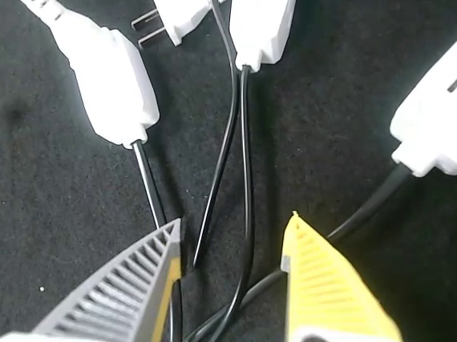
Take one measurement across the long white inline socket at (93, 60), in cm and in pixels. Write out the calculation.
Real size ≈ 3.0 cm
Endpoints: (74, 72), (129, 40)
Size in pixels = sqrt((129 - 74)^2 + (72 - 40)^2) = 64 px
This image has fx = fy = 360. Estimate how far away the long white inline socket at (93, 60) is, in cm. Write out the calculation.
Depth = focal length * real size / size in pixels = 360 * 3.0 / 64 = 16.9 cm
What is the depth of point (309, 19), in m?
0.157
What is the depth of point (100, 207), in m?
0.185
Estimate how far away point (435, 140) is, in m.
0.113
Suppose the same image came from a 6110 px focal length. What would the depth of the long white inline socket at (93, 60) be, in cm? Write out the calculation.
Depth = focal length * real size / size in pixels = 6110 * 3.0 / 64 = 286.4 cm
